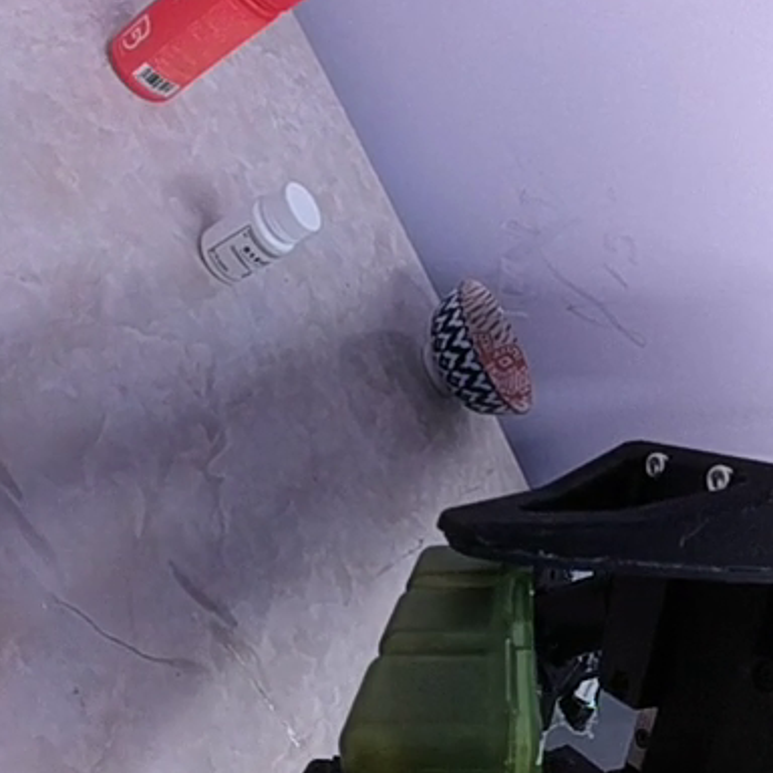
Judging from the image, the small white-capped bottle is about 0.065 m long.
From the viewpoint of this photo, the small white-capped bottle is 0.340 m away.
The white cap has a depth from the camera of 0.332 m.
